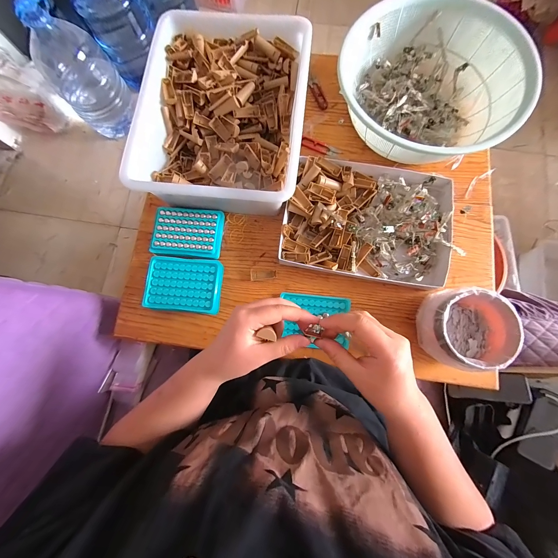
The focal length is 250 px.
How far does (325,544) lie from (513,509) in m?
0.52

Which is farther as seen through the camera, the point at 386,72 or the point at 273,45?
the point at 386,72

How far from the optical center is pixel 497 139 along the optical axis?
15.57 inches

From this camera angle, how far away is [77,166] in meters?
1.22

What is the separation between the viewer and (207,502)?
0.630 feet

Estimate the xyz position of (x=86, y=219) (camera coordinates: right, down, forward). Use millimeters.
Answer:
(-823, -254, 1057)

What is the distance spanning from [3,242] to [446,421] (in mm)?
1663

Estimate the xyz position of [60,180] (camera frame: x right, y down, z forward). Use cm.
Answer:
(-94.6, -42.8, 107.2)

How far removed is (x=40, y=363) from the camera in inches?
15.44

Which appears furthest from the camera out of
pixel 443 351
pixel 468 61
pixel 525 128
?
pixel 525 128

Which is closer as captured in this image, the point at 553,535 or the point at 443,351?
the point at 443,351

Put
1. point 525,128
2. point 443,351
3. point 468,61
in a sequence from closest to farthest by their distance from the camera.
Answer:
point 443,351, point 468,61, point 525,128

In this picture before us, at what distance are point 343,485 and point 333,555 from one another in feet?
0.17

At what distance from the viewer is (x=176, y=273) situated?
0.45m

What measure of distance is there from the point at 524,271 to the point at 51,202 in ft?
6.54

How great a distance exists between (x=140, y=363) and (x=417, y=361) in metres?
0.55

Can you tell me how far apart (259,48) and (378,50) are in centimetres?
24.4

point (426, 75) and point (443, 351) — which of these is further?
point (426, 75)

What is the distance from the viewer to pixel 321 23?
1178 millimetres

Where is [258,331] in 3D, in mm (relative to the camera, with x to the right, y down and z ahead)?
(-21, 55, 258)

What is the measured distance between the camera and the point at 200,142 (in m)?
0.48

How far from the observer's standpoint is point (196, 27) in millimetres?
472

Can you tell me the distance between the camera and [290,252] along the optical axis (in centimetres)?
46.0
